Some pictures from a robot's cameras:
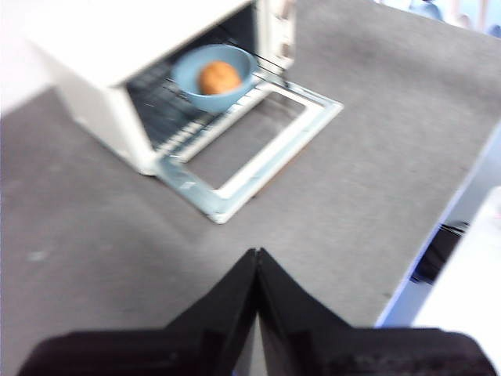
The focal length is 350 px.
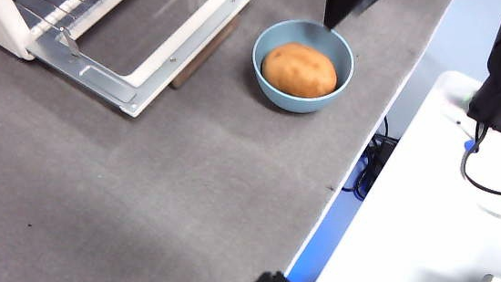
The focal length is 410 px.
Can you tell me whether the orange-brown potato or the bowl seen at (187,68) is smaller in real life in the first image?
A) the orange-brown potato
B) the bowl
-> A
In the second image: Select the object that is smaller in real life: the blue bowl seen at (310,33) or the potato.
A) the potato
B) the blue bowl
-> A
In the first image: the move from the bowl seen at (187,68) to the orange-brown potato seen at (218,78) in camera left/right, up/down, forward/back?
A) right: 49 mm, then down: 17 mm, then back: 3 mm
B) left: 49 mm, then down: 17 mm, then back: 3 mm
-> A
